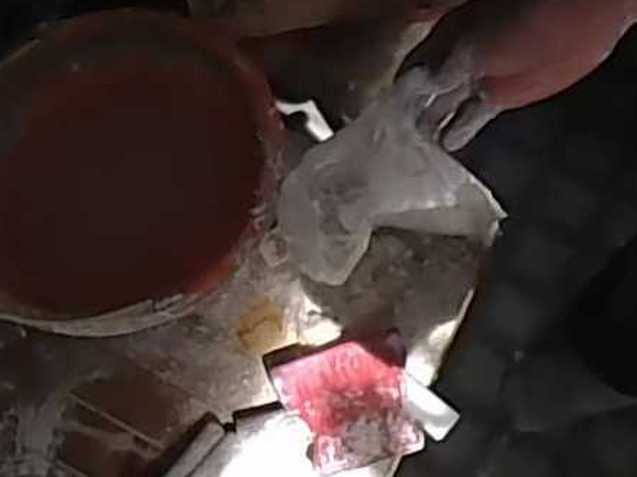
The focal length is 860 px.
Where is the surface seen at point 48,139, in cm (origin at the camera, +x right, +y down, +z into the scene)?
(-22.7, -8.3, 71.2)

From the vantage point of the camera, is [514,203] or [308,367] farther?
[514,203]

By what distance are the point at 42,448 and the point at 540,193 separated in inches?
32.44

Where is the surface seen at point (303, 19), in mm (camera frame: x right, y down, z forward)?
(-13, -196, 763)

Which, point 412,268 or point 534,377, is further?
point 534,377

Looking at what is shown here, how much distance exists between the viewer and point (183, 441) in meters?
0.780

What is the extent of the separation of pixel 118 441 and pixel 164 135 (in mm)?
281

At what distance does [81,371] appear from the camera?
0.808 m

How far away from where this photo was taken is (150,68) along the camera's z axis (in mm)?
718

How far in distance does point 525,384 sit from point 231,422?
0.549 meters

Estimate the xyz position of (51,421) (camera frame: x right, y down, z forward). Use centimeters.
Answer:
(-24.4, 16.7, 78.5)

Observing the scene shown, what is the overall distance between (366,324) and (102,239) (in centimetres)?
25.4

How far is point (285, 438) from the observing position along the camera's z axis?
30.23 inches

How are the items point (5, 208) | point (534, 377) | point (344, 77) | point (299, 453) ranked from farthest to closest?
point (534, 377)
point (344, 77)
point (299, 453)
point (5, 208)

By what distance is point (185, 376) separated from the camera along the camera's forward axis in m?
0.800

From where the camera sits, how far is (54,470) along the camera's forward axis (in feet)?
2.537

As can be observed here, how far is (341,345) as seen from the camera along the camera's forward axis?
0.774 m

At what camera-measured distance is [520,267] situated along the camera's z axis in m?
1.278

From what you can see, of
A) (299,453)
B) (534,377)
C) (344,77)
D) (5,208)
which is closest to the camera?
(5,208)

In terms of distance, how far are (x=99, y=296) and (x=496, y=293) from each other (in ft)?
2.273

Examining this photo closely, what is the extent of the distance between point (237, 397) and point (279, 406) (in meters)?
0.041

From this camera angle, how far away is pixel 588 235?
125.9 cm

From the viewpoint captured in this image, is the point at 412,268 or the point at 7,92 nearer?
the point at 7,92
